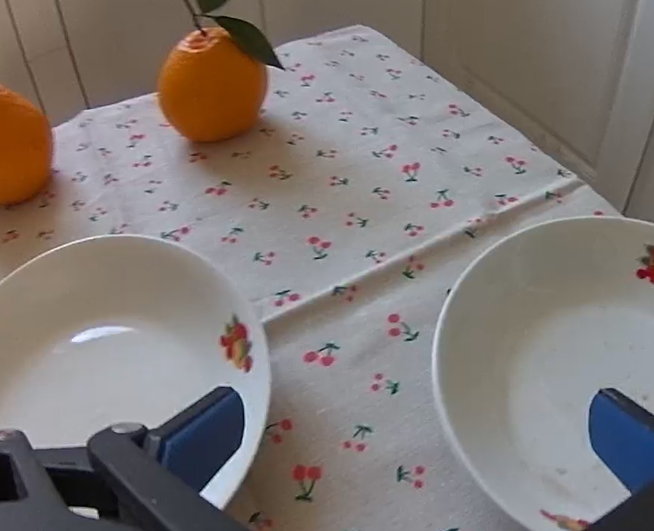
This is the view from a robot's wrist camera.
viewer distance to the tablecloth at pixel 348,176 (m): 0.37
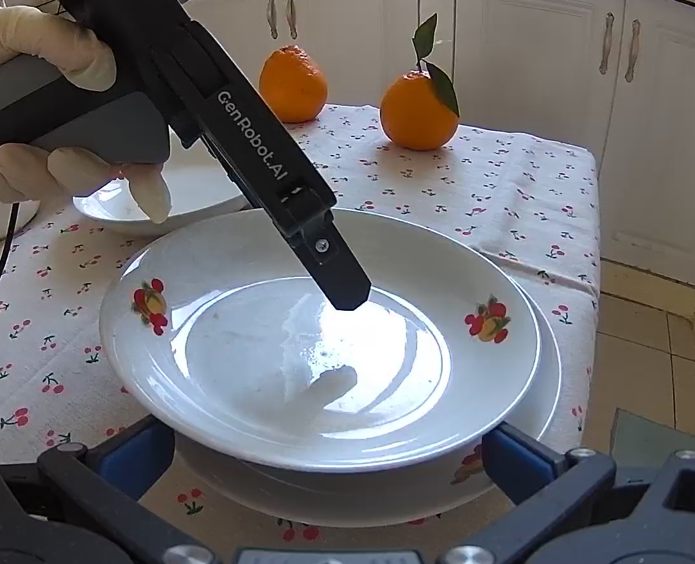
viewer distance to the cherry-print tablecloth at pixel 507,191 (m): 0.40
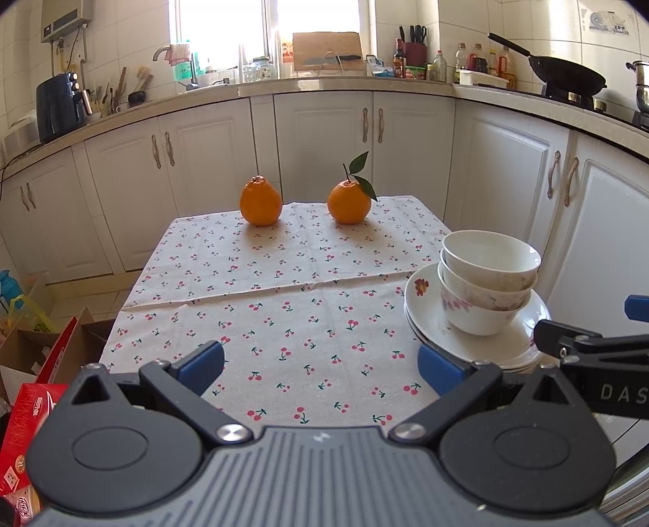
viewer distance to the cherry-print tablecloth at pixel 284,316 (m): 0.37
